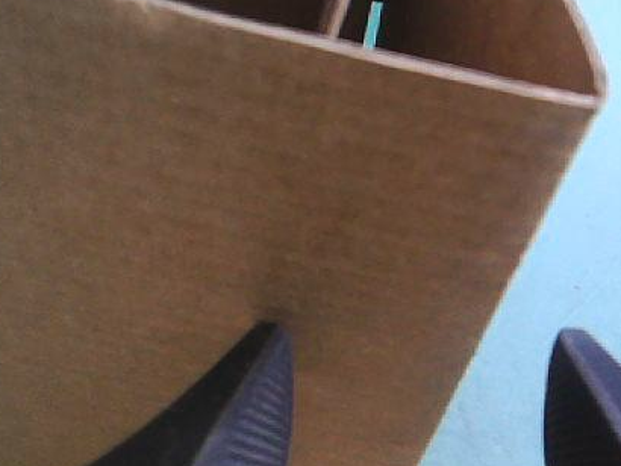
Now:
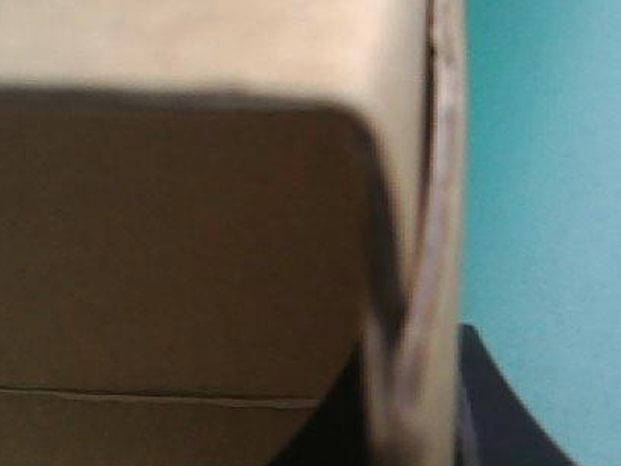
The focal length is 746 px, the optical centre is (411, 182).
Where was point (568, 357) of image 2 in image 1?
hidden
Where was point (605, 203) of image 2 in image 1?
hidden
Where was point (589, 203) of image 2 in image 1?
hidden
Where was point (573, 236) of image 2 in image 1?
hidden
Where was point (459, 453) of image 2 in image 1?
on the gripper
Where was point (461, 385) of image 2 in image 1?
on the gripper
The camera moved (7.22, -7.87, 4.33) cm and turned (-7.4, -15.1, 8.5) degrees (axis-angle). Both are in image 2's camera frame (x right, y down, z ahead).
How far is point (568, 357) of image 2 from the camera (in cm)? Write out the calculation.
In image 1: hidden, so can't triangulate
Depth by eye ~ 23.7 cm
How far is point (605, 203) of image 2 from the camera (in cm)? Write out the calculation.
In image 1: hidden, so can't triangulate
Depth by eye ~ 26.7 cm
